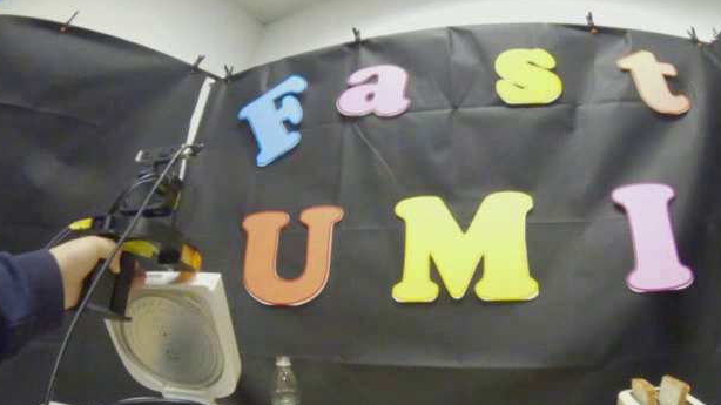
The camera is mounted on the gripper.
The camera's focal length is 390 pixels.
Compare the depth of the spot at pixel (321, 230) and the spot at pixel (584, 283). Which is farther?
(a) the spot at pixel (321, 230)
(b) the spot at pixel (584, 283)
(a) the spot at pixel (321, 230)
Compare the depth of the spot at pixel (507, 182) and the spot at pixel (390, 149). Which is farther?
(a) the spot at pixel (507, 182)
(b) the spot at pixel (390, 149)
(b) the spot at pixel (390, 149)
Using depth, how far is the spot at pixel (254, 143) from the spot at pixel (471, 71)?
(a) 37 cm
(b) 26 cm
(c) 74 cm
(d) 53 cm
(c) 74 cm
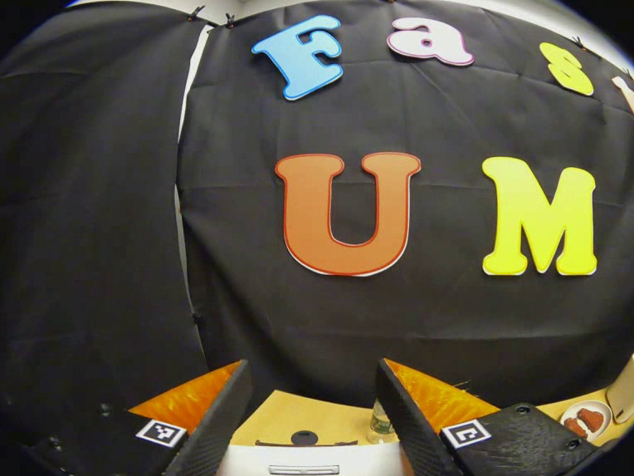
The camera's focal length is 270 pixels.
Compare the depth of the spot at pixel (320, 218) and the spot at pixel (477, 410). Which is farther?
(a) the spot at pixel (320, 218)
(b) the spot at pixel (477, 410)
(a) the spot at pixel (320, 218)
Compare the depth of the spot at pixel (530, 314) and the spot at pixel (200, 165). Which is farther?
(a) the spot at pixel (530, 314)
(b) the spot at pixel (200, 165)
(b) the spot at pixel (200, 165)
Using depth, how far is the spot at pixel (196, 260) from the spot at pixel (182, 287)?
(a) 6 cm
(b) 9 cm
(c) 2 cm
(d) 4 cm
(b) 9 cm
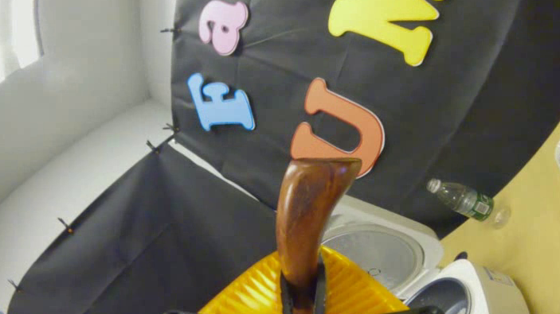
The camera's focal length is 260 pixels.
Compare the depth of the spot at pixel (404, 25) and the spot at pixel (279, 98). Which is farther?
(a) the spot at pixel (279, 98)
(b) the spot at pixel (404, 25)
(a) the spot at pixel (279, 98)
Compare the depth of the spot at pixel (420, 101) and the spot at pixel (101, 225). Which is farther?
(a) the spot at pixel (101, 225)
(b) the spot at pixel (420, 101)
(a) the spot at pixel (101, 225)
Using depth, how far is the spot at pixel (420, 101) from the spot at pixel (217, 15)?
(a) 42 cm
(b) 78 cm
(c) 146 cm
(b) 78 cm
